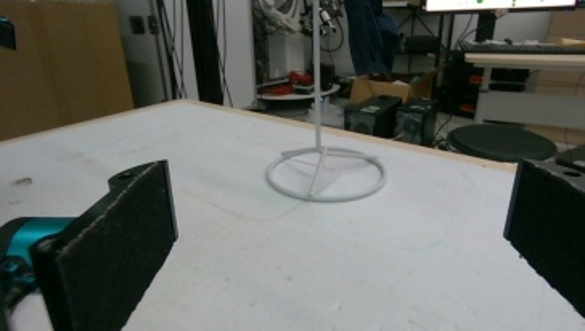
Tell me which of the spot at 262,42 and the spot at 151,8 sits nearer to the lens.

The spot at 151,8

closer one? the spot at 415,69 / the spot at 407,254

The spot at 407,254

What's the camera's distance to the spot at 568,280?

Around 0.07 m

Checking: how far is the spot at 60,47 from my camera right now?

Around 1.69 m

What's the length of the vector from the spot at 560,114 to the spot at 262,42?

Around 2.23 m

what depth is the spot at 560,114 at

Around 1.60 m

